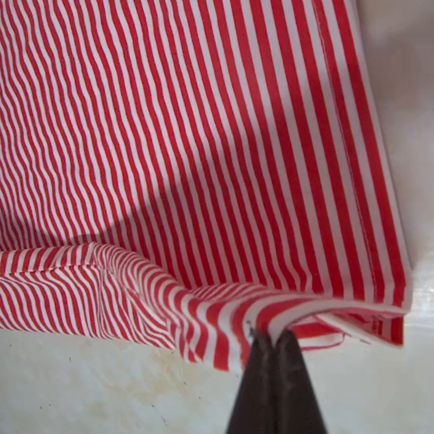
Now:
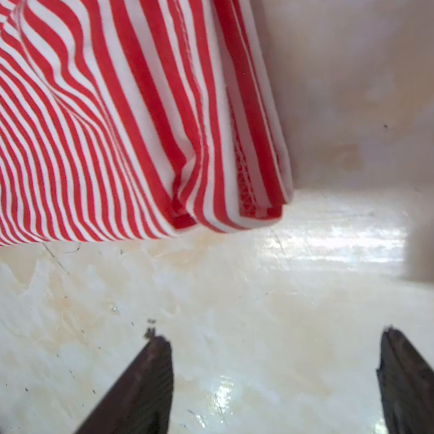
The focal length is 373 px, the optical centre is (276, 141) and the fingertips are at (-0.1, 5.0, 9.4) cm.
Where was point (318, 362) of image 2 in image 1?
[408, 407]
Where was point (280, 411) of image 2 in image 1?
out of view
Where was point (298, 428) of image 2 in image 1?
out of view
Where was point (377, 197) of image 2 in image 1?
out of view
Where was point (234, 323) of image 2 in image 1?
[336, 376]
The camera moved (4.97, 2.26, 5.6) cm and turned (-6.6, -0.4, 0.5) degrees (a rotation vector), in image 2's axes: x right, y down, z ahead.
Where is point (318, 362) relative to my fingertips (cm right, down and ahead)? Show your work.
Same point in image 1: (408, 407)
Lens distortion: small
Corrected for the turn = (408, 407) rotated by (6.6, 0.4, -0.5) degrees = (404, 346)
Parallax in x = 404 − 318 = 86 px
Pixels from centre = 404 − 276 = 128 px
Depth = (focal length × move right − pixels from centre × move ahead) / parallax = (373 × 4.97 − 128 × 5.6) / 86 = (1853.81 − 716.8) / 86 = 1137.01 / 86 = 13.2 cm
Right of the camera ≈ 1.5 cm
Down from the camera ≈ 7.4 cm
Offset = (right, down, depth) − fingertips = (1.5, 7.4, 13.2) − (-0.1, 5.0, 9.4) = (1.6, 2.4, 3.8) cm
Between the fingers? no
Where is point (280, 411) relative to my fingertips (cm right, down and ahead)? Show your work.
Same point in image 1: out of view, so can't triangulate
Estimated depth ≈ 15.2 cm
Right of the camera ≈ 0.2 cm
Down from the camera ≈ 10.3 cm
Offset = (right, down, depth) − fingertips = (0.2, 10.3, 15.2) − (-0.1, 5.0, 9.4) = (0.3, 5.3, 5.8) cm
Between the fingers? no
